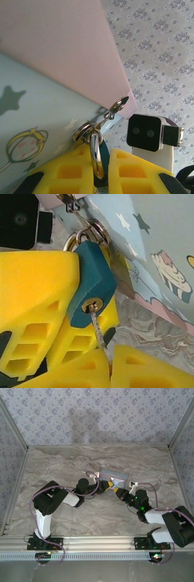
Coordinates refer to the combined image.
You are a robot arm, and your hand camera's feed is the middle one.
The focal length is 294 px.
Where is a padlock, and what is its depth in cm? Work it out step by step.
Location: (93, 277)
Edges: (87, 325), (99, 246)
Span in the image = sqrt((99 - 87)^2 + (325 - 246)^2) = 80 px
Actual span ≈ 3.0 cm
Distance = focal length * actual span / span in the image = 294 * 3.0 / 80 = 11.0 cm
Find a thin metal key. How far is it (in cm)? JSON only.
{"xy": [97, 326], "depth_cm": 10.6}
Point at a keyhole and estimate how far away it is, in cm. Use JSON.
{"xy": [93, 306], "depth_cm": 10.7}
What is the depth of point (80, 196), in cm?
10.7
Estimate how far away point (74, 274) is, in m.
0.107
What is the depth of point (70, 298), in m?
0.108
